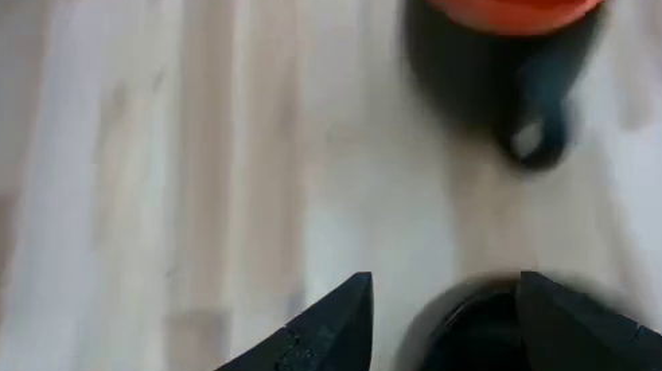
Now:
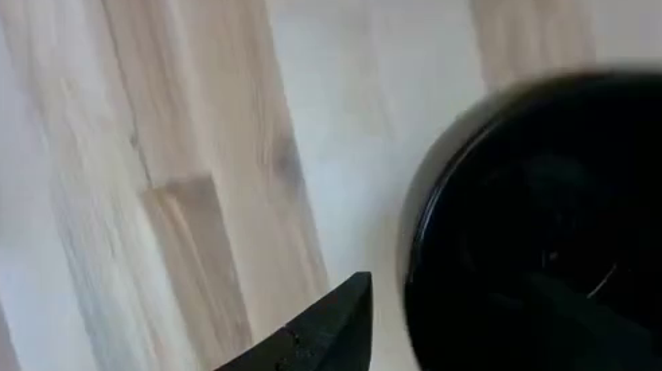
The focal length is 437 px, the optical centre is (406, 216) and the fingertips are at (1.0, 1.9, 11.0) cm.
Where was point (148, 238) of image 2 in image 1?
[157, 359]
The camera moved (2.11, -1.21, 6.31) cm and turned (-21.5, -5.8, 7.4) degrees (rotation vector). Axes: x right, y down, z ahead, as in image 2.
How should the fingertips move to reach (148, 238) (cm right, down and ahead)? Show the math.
Same point in image 1: (157, 359)
Lens distortion: small
Corrected for the turn = (157, 359) rotated by (21.5, 5.8, -7.4) degrees = (233, 213)
Shift in x = 233 − 148 = 85 px
Pixels from centre = 233 − 406 = -173 px
Depth = (focal length × move right − pixels from centre × move ahead) / shift = (437 × 2.11 − (-173) × 6.31) / 85 = (922.07 − (-1091.63)) / 85 = 2013.7 / 85 = 23.7 cm
Right of the camera ≈ -14.2 cm
Down from the camera ≈ 1.2 cm
Offset = (right, down, depth) − fingertips = (-14.2, 1.2, 23.7) − (1.0, 1.9, 11.0) = (-15.2, -0.7, 12.7) cm
Would the fingertips close on that exact spot? no
